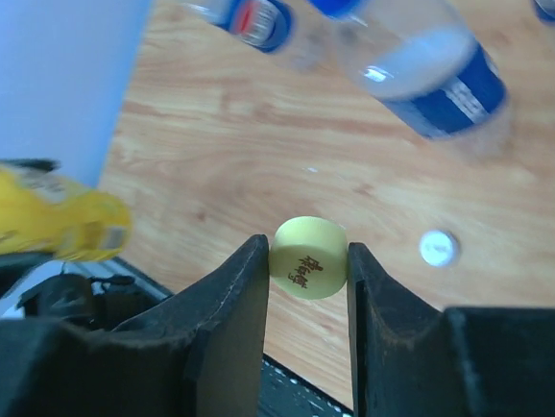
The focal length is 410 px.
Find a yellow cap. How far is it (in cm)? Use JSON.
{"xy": [307, 249], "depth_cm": 13.6}
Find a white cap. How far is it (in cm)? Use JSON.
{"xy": [438, 242], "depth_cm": 35.1}
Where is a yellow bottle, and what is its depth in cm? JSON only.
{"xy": [2, 208], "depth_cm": 26.9}
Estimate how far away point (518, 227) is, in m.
0.33
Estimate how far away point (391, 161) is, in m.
0.41
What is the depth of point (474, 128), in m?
0.30
